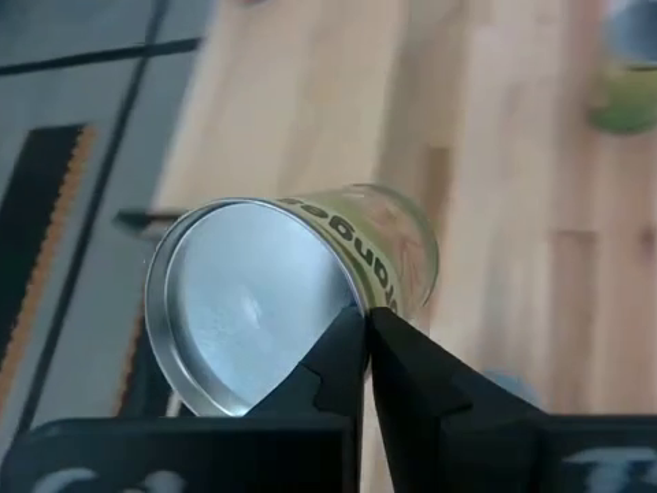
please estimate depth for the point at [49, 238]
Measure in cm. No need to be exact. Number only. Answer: 203
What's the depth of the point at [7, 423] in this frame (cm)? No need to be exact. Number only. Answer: 176
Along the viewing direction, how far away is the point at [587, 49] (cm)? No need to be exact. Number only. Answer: 44
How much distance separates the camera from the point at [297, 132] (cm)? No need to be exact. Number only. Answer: 35
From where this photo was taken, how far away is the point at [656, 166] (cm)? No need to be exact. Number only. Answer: 39
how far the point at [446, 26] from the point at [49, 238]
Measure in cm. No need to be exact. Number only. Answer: 209
